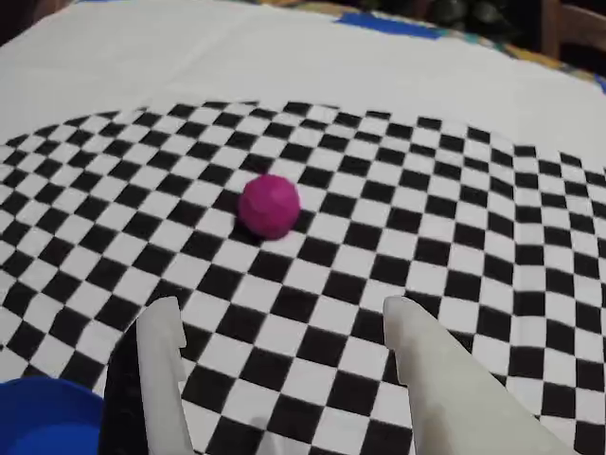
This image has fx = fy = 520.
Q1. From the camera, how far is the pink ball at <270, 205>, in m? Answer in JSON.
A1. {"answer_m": 0.267}

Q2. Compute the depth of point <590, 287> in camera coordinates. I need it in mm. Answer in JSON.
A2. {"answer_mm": 278}

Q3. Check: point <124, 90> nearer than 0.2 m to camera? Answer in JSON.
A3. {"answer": false}

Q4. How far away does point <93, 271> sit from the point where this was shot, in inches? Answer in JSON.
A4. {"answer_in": 9.9}

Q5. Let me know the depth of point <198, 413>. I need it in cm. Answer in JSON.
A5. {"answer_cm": 20.1}

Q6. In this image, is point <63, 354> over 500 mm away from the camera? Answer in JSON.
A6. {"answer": false}

